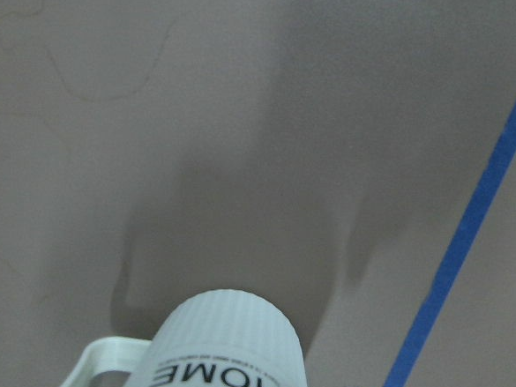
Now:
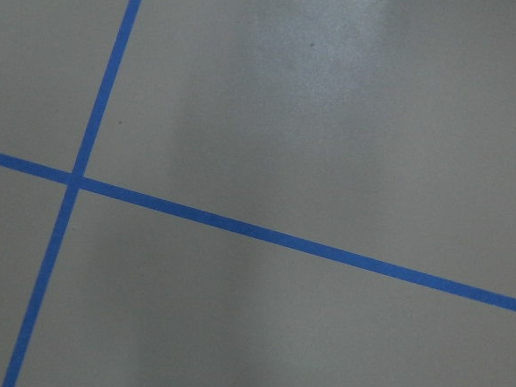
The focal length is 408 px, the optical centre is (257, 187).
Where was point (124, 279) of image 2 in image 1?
out of view
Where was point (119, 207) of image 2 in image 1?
out of view
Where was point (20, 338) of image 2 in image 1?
out of view
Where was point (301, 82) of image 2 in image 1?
out of view
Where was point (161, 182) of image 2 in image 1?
out of view
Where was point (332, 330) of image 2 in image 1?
out of view
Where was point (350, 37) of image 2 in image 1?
out of view
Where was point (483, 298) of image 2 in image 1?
out of view
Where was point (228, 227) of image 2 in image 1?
out of view
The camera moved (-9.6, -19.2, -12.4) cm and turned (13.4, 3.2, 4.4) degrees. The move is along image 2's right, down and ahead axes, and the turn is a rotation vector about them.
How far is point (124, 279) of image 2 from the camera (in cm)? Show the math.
In image 1: out of view, so can't triangulate
Depth ≈ 32.7 cm
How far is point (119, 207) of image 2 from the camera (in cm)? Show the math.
In image 1: out of view, so can't triangulate
Depth ≈ 33.2 cm
